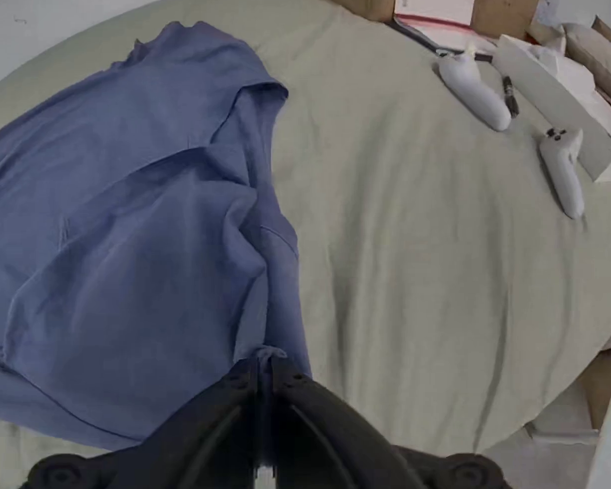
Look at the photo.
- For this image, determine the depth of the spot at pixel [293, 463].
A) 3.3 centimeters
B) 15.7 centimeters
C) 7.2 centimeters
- C
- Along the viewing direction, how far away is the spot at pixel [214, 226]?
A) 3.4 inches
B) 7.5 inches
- B
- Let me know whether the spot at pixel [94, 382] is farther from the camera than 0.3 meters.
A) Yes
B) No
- B
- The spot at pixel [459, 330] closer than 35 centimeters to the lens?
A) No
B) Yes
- B
